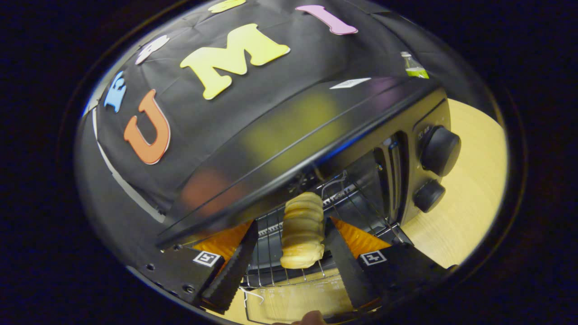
What's the camera's distance to the spot at (197, 156) (inches)? -> About 17.2 in
What's the camera's distance to the spot at (216, 142) (inches)? -> About 17.2 in
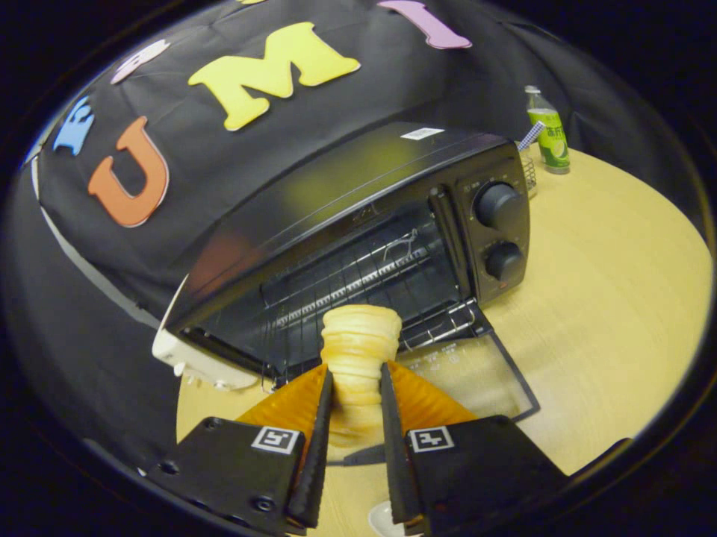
What's the camera's distance to the spot at (255, 268) (inches)? -> About 5.6 in
What's the camera's distance to the spot at (211, 151) (inches)? -> About 16.1 in
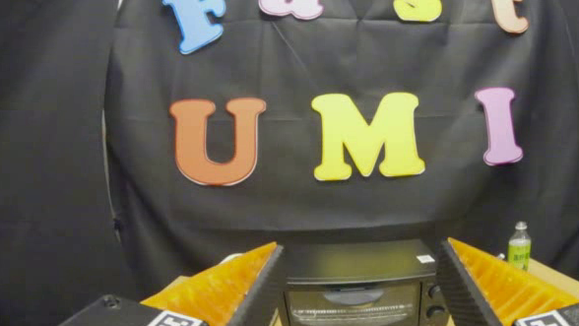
What's the camera's distance to the spot at (446, 76) (inches)? -> About 36.9 in
What's the camera's distance to the spot at (485, 139) (inches)? -> About 35.5 in
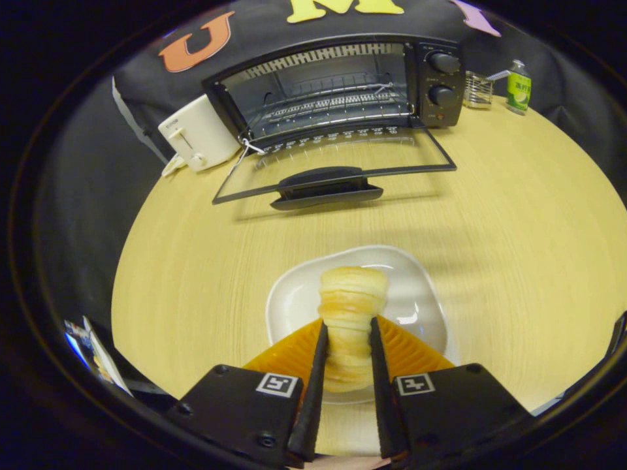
What's the camera's distance to the spot at (224, 133) (inches)? -> About 12.0 in
What's the camera's distance to the spot at (255, 100) (inches)? -> About 11.0 in
